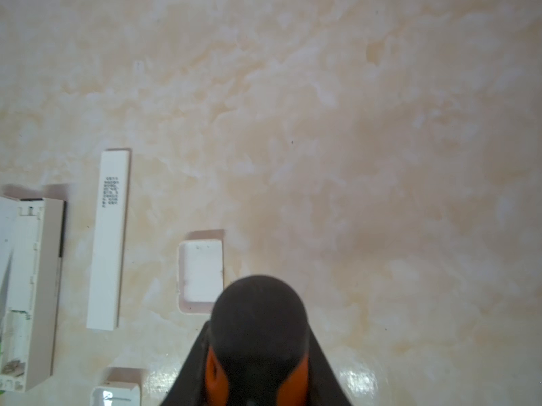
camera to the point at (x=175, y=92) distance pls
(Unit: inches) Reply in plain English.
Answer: From where the picture was taken, the point at (x=175, y=92) is about 8.4 inches away.
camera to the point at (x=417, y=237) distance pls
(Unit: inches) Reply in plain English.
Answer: From where the picture was taken, the point at (x=417, y=237) is about 7.1 inches away.
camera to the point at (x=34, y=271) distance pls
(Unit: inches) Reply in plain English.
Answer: From where the picture was taken, the point at (x=34, y=271) is about 7.0 inches away.
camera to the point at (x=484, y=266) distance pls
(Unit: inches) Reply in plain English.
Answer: From where the picture was taken, the point at (x=484, y=266) is about 6.9 inches away.
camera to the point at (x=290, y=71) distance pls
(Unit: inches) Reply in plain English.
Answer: From where the picture was taken, the point at (x=290, y=71) is about 8.1 inches away.
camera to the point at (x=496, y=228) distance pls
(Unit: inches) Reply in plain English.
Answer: From where the picture was taken, the point at (x=496, y=228) is about 7.0 inches away.
